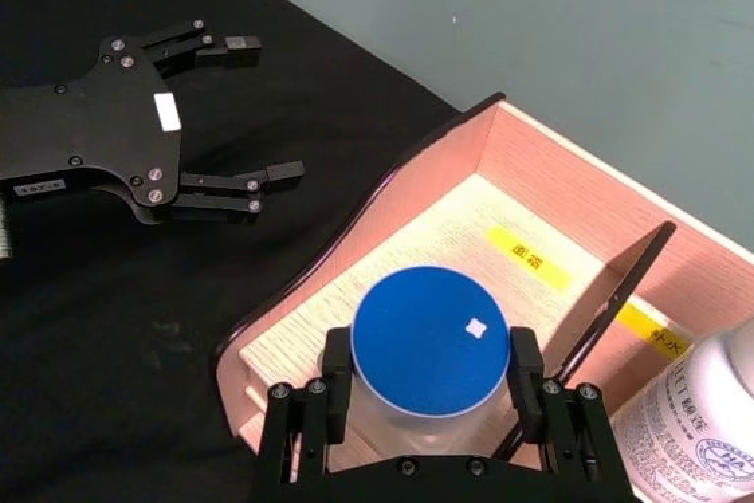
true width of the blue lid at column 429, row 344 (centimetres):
4.8
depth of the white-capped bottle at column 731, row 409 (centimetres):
15.6
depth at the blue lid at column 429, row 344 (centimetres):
15.8
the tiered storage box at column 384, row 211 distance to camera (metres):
0.254
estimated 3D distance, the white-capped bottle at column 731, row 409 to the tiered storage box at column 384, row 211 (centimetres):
15.5
